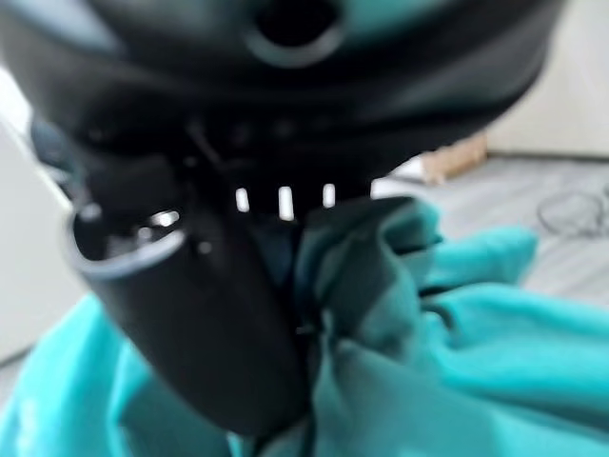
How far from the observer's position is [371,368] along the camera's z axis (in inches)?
2.81

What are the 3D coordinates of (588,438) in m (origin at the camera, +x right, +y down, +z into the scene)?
(0.061, 0.043, 0.060)

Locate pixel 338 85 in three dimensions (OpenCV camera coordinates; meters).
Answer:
(0.006, -0.028, 0.052)

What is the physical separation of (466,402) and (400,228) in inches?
1.83

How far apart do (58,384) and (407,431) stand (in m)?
0.104

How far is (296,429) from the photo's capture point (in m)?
0.073

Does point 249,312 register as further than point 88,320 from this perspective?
No

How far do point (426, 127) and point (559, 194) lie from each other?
1428 mm

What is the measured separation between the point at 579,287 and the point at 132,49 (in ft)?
3.432

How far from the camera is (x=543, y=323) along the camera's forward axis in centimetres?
7.8

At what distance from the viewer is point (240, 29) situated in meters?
0.046

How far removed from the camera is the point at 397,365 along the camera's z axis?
72mm

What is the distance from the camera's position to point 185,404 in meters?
0.069

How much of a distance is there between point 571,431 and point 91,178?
0.376ft

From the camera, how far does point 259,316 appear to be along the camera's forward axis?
2.53 inches

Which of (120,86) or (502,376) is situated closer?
(120,86)

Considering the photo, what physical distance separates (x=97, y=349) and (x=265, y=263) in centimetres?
6.8

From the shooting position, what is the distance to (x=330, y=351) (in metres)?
0.074

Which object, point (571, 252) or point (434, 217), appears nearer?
point (434, 217)

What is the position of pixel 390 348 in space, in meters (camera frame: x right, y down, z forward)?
(0.022, 0.028, 0.073)

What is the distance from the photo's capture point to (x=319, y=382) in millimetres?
72

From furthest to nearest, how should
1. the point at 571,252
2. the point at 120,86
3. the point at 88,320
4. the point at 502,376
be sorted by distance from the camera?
the point at 571,252
the point at 88,320
the point at 502,376
the point at 120,86

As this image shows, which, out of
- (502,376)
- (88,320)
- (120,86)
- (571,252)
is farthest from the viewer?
(571,252)
